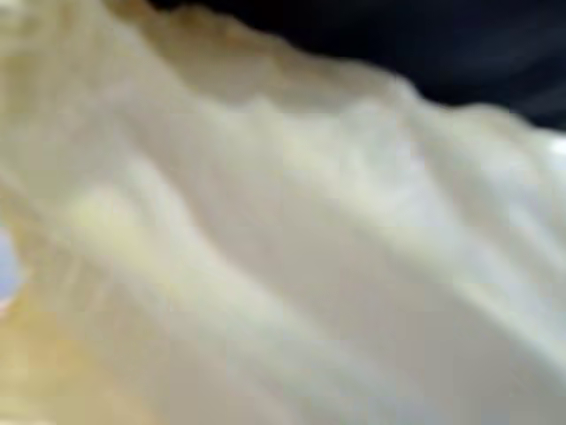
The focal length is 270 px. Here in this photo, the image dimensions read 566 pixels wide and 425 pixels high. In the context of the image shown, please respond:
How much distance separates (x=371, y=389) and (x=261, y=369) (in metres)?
0.046

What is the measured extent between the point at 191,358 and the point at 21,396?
0.056m

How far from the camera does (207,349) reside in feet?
0.345

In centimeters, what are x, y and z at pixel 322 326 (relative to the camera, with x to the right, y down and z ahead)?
(1.4, 4.7, 11.9)

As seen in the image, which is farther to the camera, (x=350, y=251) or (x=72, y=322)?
(x=350, y=251)

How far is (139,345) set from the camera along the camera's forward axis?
0.097 meters

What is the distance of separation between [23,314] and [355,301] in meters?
0.130

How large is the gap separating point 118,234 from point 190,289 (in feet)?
0.139

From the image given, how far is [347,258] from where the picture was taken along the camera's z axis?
5.36 inches

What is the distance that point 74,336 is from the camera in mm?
96

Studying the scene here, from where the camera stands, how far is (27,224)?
116 mm

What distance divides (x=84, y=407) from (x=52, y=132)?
0.152 m

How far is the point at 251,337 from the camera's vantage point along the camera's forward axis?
0.115 metres

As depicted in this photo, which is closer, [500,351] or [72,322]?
[72,322]

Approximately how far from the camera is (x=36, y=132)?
6.17 inches

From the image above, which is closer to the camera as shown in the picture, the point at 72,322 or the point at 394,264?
the point at 72,322

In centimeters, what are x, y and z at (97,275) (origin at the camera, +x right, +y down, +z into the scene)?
(-7.5, 2.1, 10.4)

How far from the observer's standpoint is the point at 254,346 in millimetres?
112

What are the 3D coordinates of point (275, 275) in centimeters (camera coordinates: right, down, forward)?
(-0.7, 2.6, 12.5)

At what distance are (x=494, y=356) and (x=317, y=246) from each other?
102 mm

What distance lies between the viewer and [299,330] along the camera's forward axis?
0.115 metres
